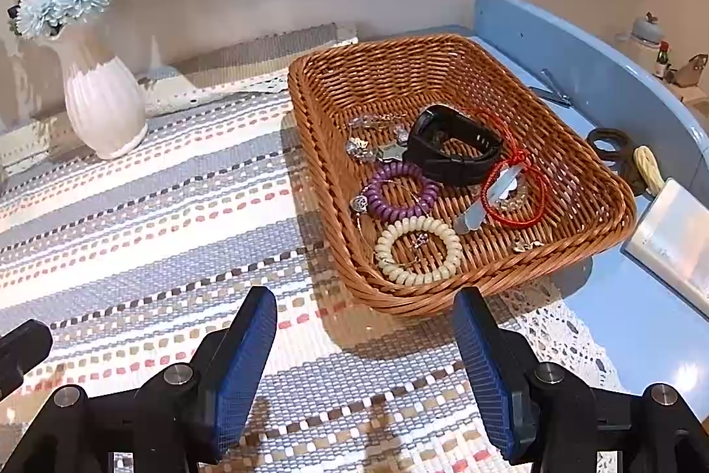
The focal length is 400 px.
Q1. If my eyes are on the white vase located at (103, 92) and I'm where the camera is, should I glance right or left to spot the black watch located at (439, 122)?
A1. right

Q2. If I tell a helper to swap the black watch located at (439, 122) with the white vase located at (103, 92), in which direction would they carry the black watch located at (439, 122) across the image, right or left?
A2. left

